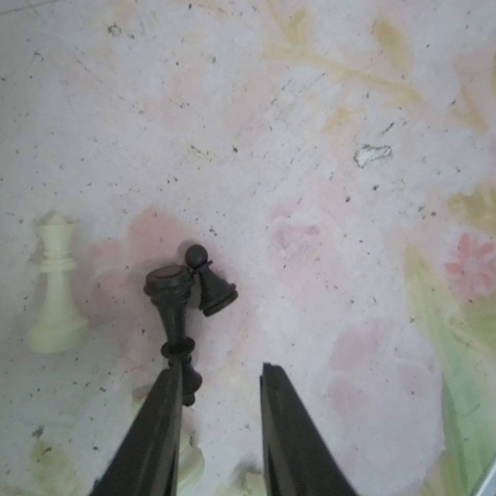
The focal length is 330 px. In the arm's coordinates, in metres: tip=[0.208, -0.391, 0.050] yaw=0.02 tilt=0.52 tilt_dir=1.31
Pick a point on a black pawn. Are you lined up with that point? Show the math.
Black pawn: pixel (214, 287)
Spot straight below the gripper: (207, 336)
Gap right in the image: about 0.001 m
Gap up in the image: about 0.020 m
Image right, in the arm's axes = (cos(yaw), sin(yaw)) = (cos(0.02), sin(0.02)) = (1.000, 0.020)
Image up, in the arm's axes = (-sin(yaw), cos(yaw)) = (-0.020, 1.000)
Move = gap right * image right + gap up * image up = 0.001 * (1.000, 0.020) + 0.020 * (-0.020, 1.000) = (0.001, 0.020) m
Target = tip + move = (0.208, -0.391) + (0.001, 0.020) = (0.209, -0.371) m
Distance to move = sqrt(0.001^2 + 0.020^2) = 0.02002 m
Lined up (within 0.02 m)? 0.02002 >= 0.02, so no
